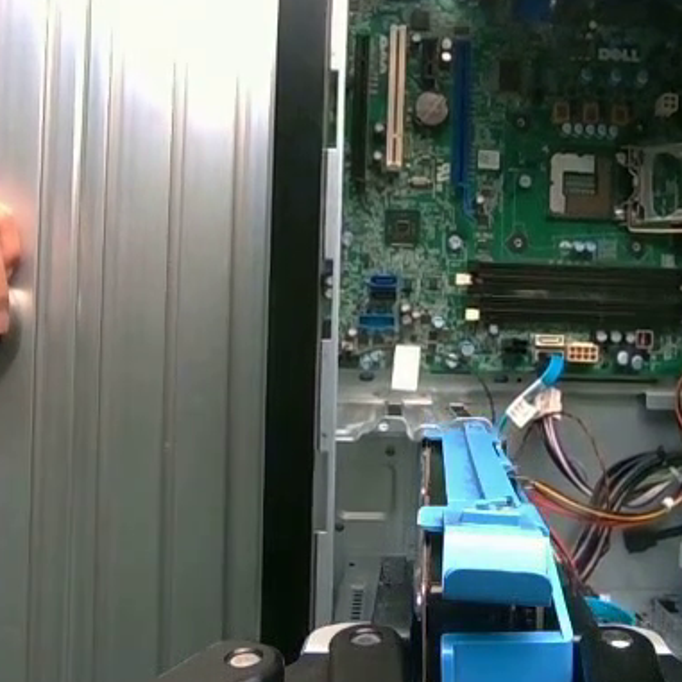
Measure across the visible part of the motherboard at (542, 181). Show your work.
Real size ~ 21.8 cm
Opposite edges: (534, 367), (550, 17)
Size in the image = sqrt((550 - 534)**2 + (367 - 17)**2) = 350 px
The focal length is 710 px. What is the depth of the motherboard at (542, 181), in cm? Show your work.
Distance = focal length * real size / size in the image = 710 * 21.8 / 350 = 44.2 cm
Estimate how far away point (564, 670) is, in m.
0.115
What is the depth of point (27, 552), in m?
0.435
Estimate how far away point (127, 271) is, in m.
0.441
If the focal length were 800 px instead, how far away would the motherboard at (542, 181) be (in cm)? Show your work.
Distance = focal length * real size / size in the image = 800 * 21.8 / 350 = 49.8 cm
